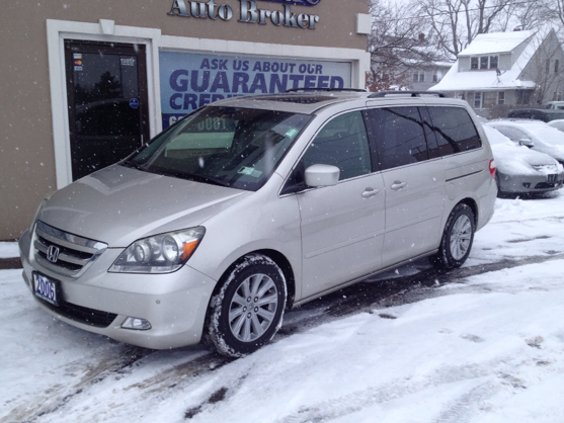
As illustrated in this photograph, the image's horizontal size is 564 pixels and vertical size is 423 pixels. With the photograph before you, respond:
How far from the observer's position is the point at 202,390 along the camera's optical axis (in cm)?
364

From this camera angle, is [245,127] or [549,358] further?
[245,127]

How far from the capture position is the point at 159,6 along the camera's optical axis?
26.6ft

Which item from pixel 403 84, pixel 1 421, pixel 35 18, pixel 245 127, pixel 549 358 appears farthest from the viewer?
pixel 403 84

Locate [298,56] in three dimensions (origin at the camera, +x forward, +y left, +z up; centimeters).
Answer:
(960, -27, 257)

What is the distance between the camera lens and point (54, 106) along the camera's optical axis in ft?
24.1

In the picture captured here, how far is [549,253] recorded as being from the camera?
6983mm

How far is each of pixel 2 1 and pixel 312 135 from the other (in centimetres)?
466

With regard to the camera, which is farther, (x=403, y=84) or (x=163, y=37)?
(x=403, y=84)

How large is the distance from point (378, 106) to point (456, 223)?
66.2 inches

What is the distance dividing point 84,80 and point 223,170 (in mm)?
4174

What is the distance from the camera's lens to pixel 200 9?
333 inches

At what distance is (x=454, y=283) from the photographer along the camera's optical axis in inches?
228

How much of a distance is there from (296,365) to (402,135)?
2.50m

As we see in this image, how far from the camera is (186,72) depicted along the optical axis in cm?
870

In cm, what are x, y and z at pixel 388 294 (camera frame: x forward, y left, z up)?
(548, -101, -79)

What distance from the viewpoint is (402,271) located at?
6315 millimetres

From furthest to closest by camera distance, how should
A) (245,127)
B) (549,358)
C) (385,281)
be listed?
(385,281), (245,127), (549,358)

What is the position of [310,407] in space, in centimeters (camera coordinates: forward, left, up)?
(342, -17, -116)

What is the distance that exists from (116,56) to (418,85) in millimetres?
50688

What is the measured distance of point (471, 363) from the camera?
13.0 ft

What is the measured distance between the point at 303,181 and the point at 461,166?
7.86 feet

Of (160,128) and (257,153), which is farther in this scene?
(160,128)
